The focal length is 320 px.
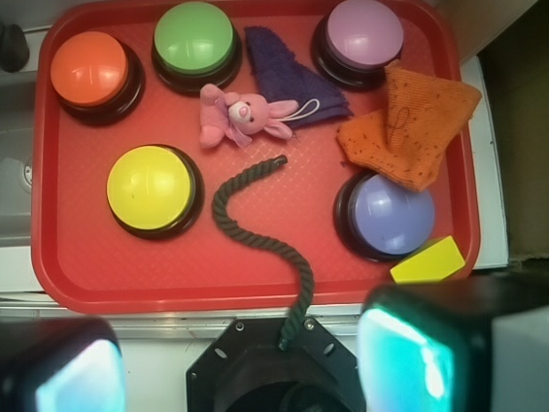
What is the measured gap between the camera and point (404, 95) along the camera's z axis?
0.278 meters

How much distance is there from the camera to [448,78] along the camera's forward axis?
320 millimetres

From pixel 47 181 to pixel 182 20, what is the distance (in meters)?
0.191

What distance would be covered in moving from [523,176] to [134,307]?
1.291 ft

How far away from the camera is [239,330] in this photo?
267 mm

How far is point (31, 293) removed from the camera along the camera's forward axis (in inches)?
10.52

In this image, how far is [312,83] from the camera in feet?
0.965

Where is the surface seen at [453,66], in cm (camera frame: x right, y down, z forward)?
(17.5, -13.6, 31.8)

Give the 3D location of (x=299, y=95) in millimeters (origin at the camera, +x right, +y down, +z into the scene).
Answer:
(23, -100, 296)

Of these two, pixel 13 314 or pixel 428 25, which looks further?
pixel 428 25

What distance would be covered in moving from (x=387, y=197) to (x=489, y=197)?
0.443 feet

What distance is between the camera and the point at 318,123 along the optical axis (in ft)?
1.018

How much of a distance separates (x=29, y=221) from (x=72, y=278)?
70 mm

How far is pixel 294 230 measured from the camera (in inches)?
11.68

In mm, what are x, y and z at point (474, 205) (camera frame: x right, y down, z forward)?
(186, -1, 304)

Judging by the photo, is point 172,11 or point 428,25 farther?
point 428,25

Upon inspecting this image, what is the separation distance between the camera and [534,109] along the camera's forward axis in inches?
12.17

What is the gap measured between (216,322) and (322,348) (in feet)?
0.310

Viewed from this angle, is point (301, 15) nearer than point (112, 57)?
No

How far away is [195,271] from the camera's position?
28.3cm

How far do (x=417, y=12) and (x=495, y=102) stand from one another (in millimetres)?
125
